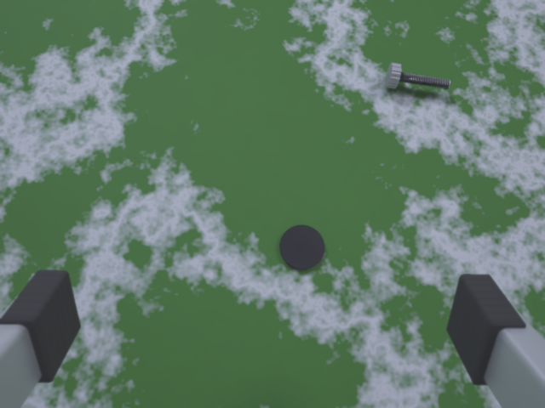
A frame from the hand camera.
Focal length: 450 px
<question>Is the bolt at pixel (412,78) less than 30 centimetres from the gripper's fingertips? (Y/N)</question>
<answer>Y</answer>
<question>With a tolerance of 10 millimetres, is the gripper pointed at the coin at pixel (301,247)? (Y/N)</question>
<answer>N</answer>
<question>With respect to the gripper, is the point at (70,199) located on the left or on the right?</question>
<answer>Aligning the TCP with the point at (70,199) requires a shift to the left.</answer>
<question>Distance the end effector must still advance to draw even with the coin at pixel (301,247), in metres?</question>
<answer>Ignoring sideways offset, the coin at pixel (301,247) is ahead of the fingertips along the tool axis by 0.062 metres.</answer>
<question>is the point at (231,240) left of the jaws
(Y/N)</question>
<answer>Y</answer>
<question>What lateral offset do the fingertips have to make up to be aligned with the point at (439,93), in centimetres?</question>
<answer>The horizontal offset in the image from the tool tip to the point at (439,93) is 8.7 centimetres right.</answer>
